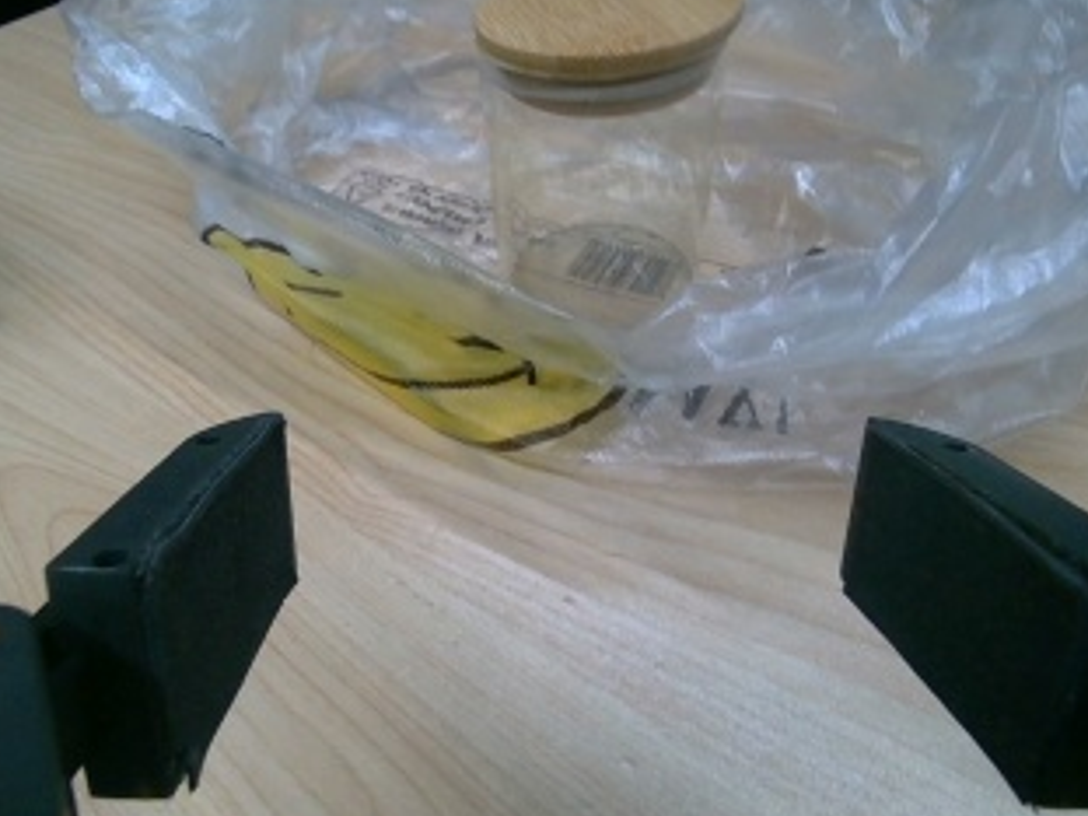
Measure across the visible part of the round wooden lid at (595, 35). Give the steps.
Physical size ≈ 5.7 cm
Opposite edges: (477, 35), (722, 35)
Size in pixels = 722 − 477 = 245 px
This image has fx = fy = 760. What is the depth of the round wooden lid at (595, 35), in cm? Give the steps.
Depth = focal length × physical size / size in pixels = 760 × 5.7 / 245 = 17.7 cm
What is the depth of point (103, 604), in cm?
6.4
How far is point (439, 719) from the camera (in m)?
0.161
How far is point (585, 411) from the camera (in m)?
0.201
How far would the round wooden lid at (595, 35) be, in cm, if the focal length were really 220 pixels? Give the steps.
Depth = focal length × physical size / size in pixels = 220 × 5.7 / 245 = 5.1 cm
